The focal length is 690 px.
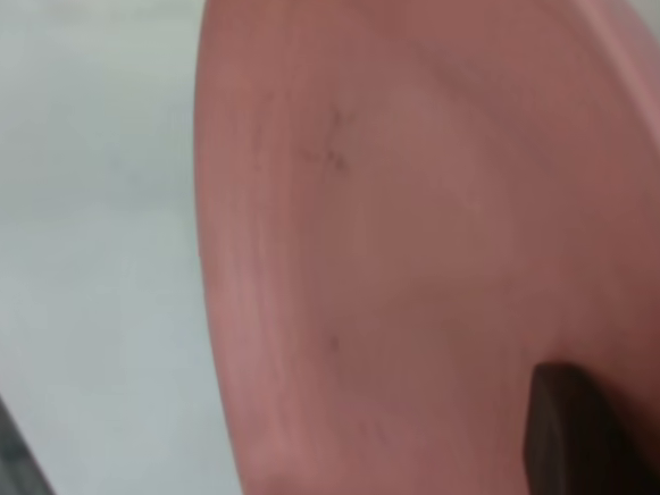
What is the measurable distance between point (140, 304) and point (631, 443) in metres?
0.280

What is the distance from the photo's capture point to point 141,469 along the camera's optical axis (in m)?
0.331

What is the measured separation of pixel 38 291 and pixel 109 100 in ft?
0.339

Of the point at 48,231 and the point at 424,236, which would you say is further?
the point at 48,231

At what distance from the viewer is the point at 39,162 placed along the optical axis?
1.164 feet

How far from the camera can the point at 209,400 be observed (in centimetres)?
33.5

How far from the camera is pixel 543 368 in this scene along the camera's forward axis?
0.403ft

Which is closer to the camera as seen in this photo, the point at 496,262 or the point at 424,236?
the point at 496,262

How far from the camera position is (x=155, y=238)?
347 millimetres

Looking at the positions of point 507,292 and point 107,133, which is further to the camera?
point 107,133

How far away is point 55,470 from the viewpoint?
331mm

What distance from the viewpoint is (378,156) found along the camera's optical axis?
195 mm

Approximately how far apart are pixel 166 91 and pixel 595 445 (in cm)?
30.9

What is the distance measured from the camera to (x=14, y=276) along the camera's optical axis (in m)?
0.346

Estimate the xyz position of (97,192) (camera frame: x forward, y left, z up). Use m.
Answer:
(0.352, 0.118, 0.028)

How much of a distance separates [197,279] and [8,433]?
114 mm

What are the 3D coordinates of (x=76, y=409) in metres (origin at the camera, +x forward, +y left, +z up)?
(0.335, 0.122, -0.078)
